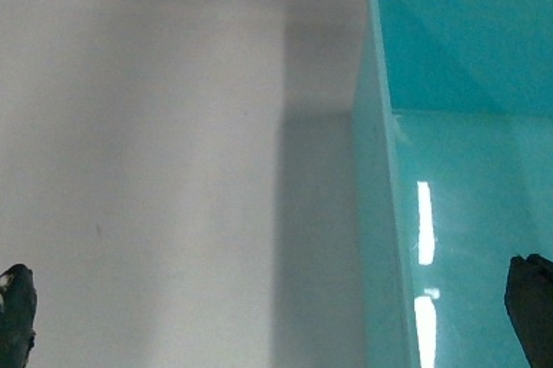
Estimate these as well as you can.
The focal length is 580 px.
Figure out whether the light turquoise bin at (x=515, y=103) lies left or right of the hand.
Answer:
right
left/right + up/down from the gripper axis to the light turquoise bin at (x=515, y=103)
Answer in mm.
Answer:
166 mm right; 79 mm down
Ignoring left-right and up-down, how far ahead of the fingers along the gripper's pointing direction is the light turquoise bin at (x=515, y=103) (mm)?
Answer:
234 mm
